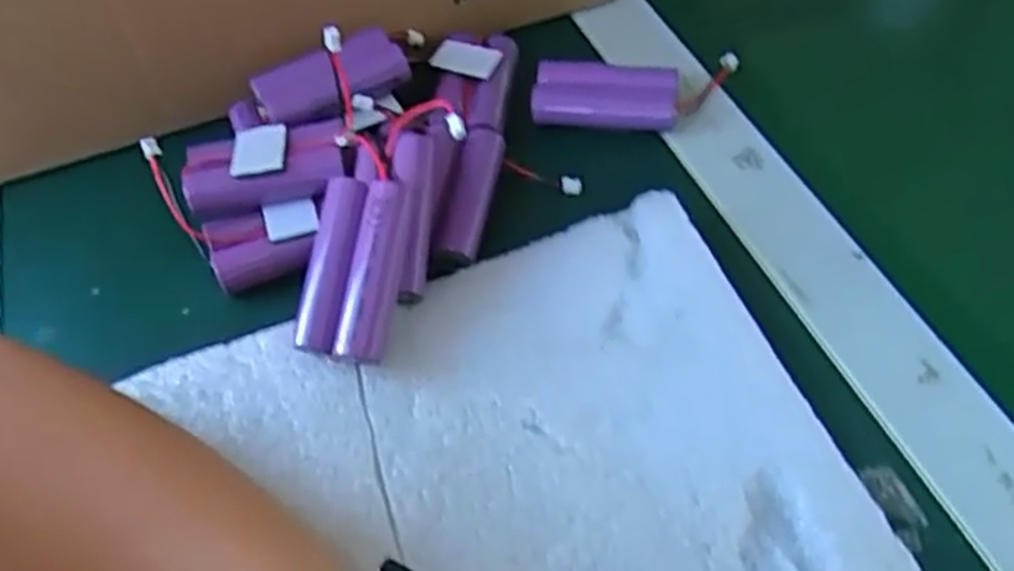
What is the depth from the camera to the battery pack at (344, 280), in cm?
32.3
